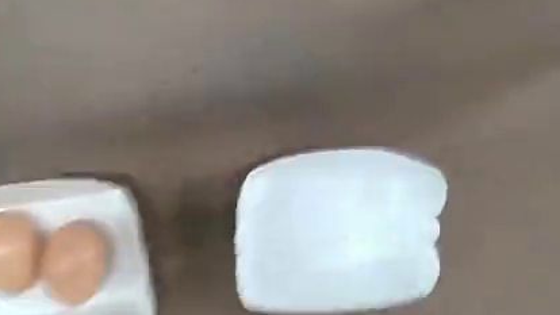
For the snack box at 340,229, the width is 14.7 centimetres.
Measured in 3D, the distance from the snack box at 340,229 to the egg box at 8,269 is 22.5 centimetres.
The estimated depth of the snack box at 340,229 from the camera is 36.6 centimetres.
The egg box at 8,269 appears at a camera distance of 33.8 centimetres.
